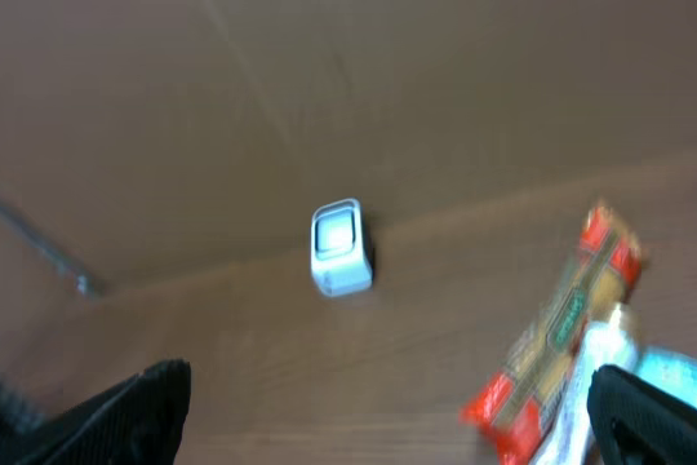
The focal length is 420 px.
[request] Distance between end-effector fingertips and the teal packet, in centimeters?
[reply] 39.8 cm
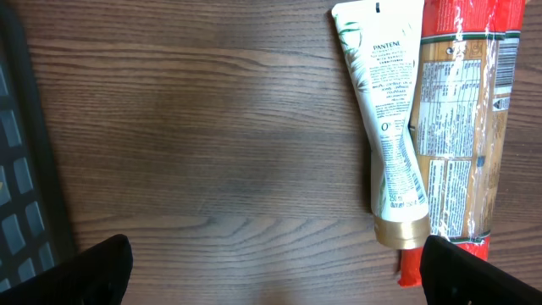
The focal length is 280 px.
[request] Distance between end-effector fingertips and the white Pantene tube, in centimeters?
[reply] 20.5 cm
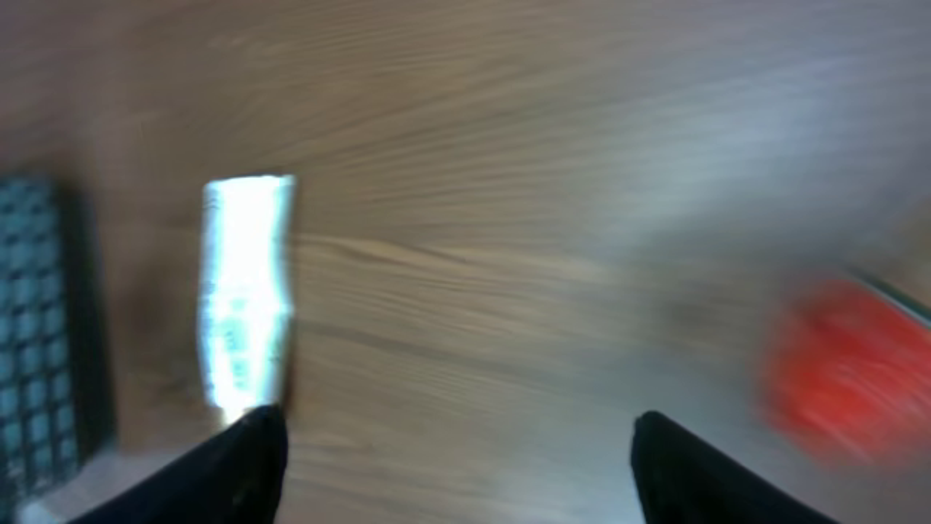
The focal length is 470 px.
[request] Distance between end-effector fingertips and the white tube, in centimeters?
[reply] 33.9 cm
